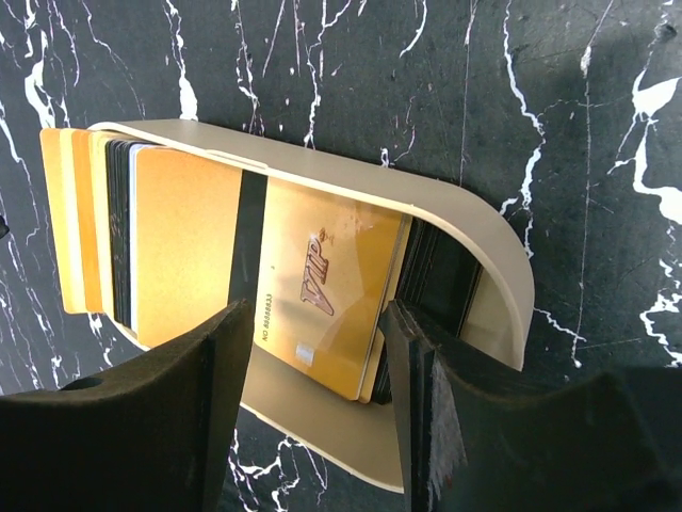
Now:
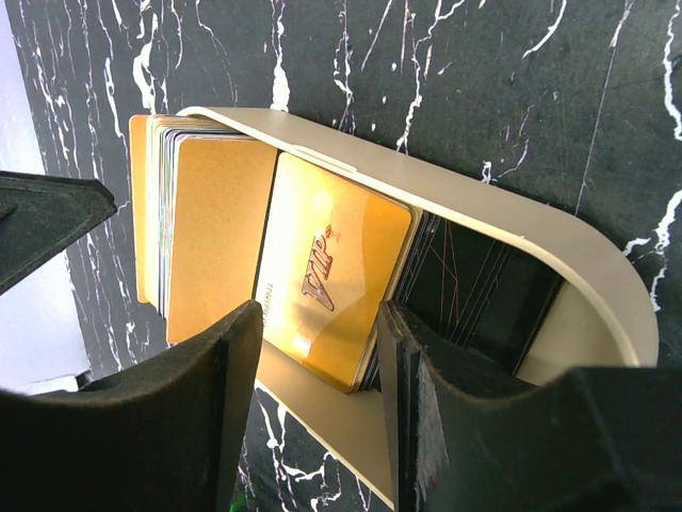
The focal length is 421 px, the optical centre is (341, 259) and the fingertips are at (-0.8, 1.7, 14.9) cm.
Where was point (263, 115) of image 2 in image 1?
[175, 126]
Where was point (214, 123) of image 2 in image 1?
[129, 136]
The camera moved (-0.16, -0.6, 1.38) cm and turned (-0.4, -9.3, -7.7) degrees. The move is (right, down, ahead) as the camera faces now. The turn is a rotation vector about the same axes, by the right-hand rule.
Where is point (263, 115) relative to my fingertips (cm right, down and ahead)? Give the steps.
In image 1: (175, 126)
Lens distortion: small
Without the rotation = (175, 126) rotated by (0.4, 9.3, 7.7) degrees = (268, 113)
Parallax in x = 268 - 263 = 5 px, too small to triangulate
Depth by eye ≈ 15.8 cm
Right of the camera = (x - centre x) * depth / focal length = (263 - 341) * 15.8 / 421 = -2.9 cm
Down from the camera = (y - centre y) * depth / focal length = (115 - 259) * 15.8 / 421 = -5.4 cm
Offset = (right, down, depth) - fingertips = (-2.9, -5.4, 15.8) - (-0.8, 1.7, 14.9) = (-2.1, -7.1, 0.9) cm
Is that point where the fingertips would close? no
